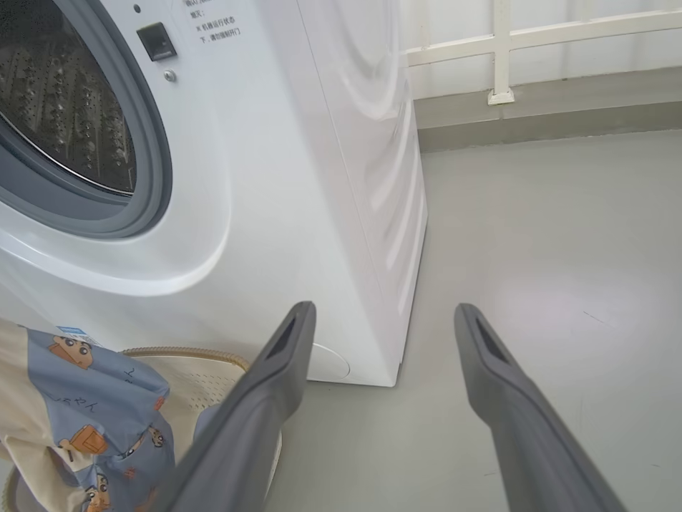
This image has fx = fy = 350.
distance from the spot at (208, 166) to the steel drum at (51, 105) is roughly 42.5 centimetres
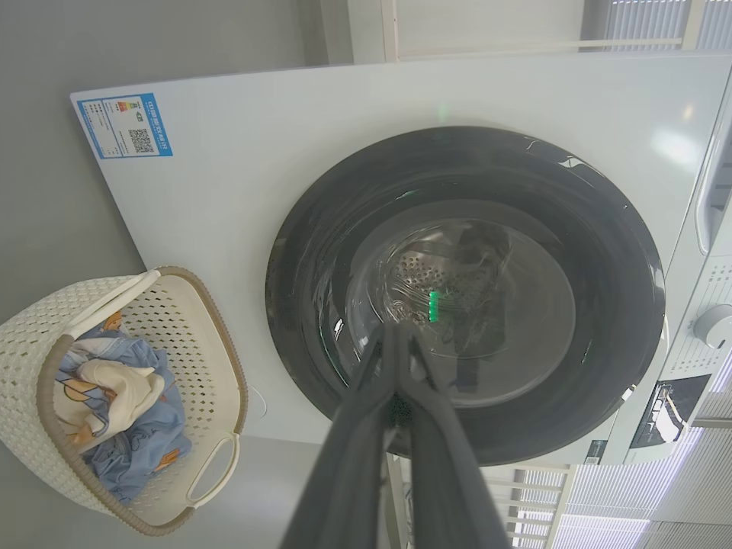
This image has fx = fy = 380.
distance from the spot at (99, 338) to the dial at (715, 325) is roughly 69.4 centimetres
